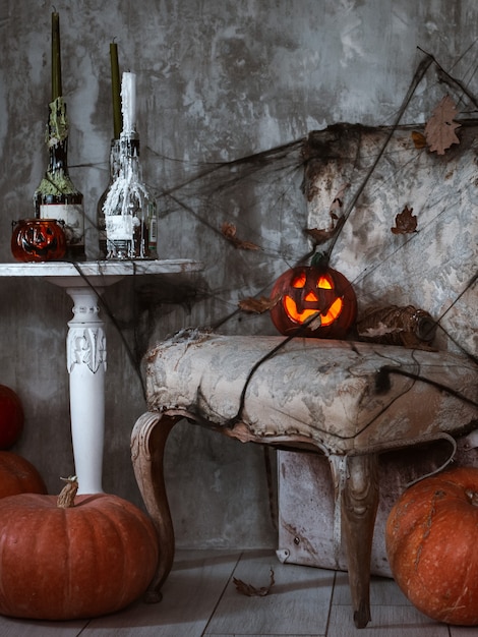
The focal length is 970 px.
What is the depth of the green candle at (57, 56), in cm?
268.2
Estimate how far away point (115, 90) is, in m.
2.697
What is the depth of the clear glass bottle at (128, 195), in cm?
257.2
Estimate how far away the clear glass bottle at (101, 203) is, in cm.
262.5
